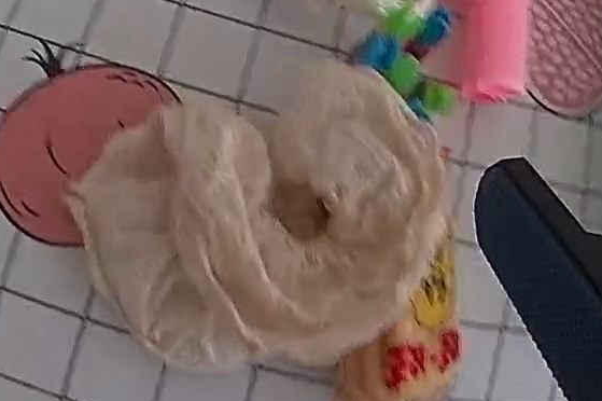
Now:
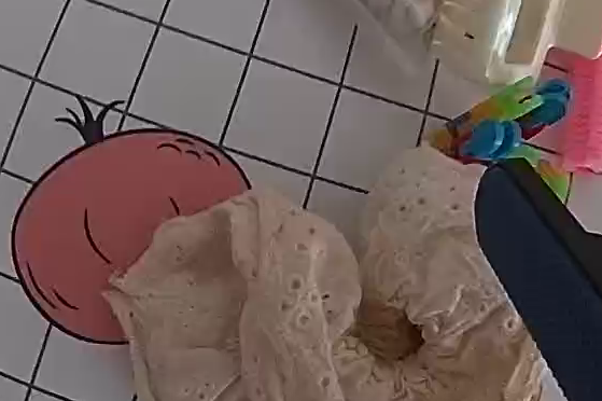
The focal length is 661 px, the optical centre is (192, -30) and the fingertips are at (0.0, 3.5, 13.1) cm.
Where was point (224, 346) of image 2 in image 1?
[162, 229]
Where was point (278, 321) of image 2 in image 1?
[200, 190]
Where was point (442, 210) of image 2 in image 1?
[334, 99]
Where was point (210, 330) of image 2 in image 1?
[149, 214]
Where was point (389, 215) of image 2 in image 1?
[293, 107]
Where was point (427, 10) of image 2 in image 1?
out of view
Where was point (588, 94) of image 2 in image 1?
[478, 30]
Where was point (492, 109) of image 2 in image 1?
[378, 29]
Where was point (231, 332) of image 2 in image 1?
[166, 215]
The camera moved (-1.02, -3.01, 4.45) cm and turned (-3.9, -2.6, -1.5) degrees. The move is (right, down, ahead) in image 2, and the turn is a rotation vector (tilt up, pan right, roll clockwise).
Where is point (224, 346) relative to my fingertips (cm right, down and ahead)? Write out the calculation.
Match in image 1: (162, 229)
Lens distortion: too large to triangulate
Depth by eye: about 14.4 cm
Right of the camera: about 0.8 cm
Down from the camera: about 9.2 cm
From the fingertips = (right, down, depth) - fingertips = (0.8, 9.2, 14.4) - (0.0, 3.5, 13.1) = (0.8, 5.7, 1.3) cm
Between the fingers? no
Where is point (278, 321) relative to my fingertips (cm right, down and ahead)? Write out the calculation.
Match in image 1: (200, 190)
Lens distortion: too large to triangulate
Depth by eye: about 12.9 cm
Right of the camera: about 1.9 cm
Down from the camera: about 7.7 cm
From the fingertips = (right, down, depth) - fingertips = (1.9, 7.7, 12.9) - (0.0, 3.5, 13.1) = (1.9, 4.2, -0.2) cm
Between the fingers? no
